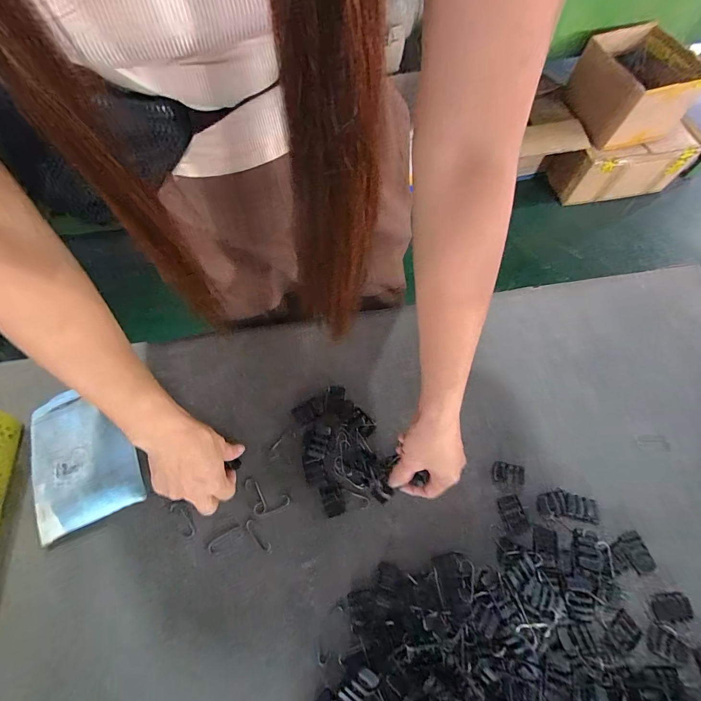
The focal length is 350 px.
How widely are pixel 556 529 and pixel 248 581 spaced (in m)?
0.35

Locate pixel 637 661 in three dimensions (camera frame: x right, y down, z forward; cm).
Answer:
(29.1, 31.5, 36.1)

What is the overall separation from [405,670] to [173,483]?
29.4cm

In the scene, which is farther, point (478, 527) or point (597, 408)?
point (597, 408)

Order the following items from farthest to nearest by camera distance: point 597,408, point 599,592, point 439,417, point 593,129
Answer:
point 593,129 → point 597,408 → point 599,592 → point 439,417

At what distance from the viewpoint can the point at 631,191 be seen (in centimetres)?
133.7

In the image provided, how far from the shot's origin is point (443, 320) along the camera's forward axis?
30.4cm

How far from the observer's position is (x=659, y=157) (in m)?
1.24

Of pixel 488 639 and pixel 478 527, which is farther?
pixel 478 527

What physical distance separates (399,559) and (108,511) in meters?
0.33

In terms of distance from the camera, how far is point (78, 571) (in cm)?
38.8

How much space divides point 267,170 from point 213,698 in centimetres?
51.0

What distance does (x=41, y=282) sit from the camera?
0.26m

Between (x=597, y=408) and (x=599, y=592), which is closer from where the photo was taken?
(x=599, y=592)

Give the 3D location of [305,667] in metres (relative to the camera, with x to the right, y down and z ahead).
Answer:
(-0.045, 0.321, 0.357)

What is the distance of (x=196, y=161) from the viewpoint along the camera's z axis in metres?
0.29

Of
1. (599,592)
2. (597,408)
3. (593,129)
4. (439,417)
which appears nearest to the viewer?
(439,417)

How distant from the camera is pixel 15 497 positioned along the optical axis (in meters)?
0.42

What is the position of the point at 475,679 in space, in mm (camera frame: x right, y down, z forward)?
(118, 312, 336)

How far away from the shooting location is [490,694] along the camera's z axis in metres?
0.33

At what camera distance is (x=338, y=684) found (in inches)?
13.76

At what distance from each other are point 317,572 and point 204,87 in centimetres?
45.3

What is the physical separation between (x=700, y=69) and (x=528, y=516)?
5.314 feet
